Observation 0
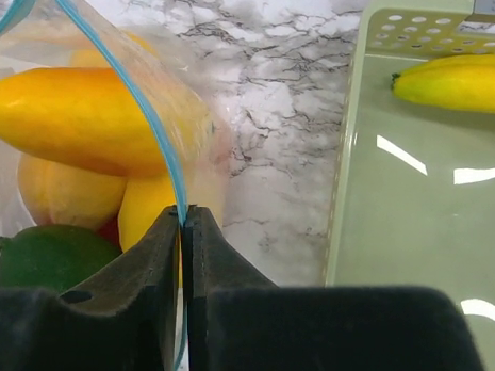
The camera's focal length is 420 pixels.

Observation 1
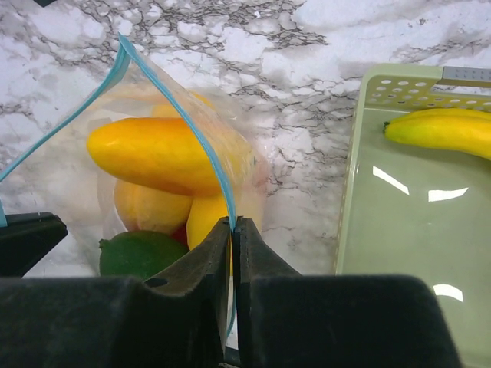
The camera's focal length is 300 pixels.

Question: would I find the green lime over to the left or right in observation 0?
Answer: left

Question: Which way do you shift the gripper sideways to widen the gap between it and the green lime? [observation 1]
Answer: right

